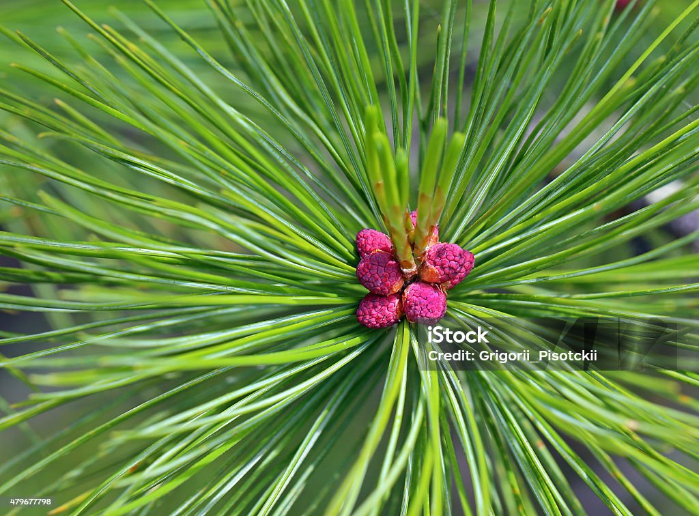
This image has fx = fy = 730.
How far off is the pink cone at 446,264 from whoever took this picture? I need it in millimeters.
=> Maybe 173 mm.
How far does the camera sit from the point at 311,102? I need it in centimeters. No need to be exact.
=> About 19 cm.
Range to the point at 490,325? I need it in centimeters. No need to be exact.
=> Its depth is about 18 cm.
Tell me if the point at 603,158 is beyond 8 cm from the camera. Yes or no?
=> Yes
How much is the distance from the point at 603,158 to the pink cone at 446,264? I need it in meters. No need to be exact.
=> I get 0.04 m.
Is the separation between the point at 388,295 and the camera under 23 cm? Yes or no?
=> Yes
